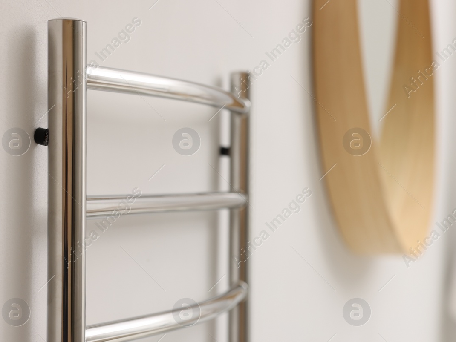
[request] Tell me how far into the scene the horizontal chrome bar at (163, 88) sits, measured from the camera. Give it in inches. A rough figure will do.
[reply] 33
